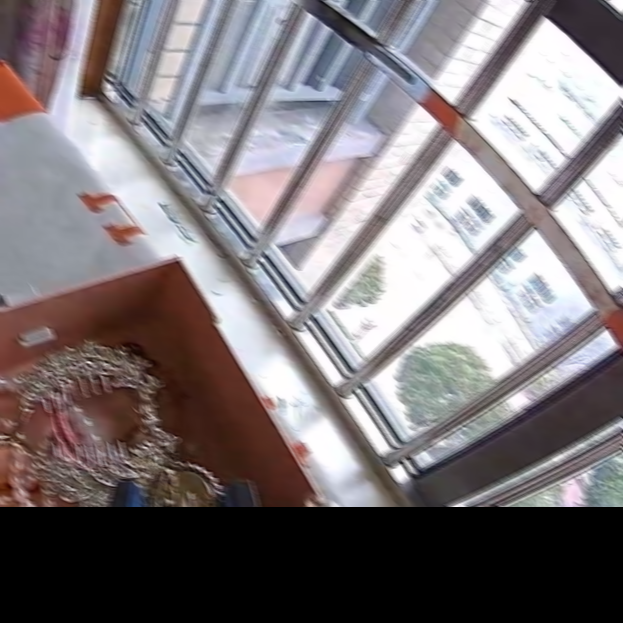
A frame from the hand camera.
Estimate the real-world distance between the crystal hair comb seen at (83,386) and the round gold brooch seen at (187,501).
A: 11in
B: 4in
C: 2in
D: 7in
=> B
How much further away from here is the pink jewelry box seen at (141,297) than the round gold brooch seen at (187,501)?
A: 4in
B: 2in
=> A
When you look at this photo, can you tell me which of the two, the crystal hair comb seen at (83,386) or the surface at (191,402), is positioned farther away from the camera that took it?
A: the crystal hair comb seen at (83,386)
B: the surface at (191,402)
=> B
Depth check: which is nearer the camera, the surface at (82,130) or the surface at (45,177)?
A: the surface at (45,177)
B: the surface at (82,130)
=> A
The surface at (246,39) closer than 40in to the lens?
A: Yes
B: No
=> A
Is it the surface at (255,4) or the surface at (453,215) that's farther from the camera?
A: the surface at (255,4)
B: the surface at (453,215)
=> A
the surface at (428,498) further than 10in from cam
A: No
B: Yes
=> B
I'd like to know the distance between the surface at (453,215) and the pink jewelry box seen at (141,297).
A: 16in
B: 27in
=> A
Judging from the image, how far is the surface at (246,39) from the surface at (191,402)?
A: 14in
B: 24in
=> B
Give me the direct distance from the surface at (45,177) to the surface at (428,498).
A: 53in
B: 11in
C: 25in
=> C
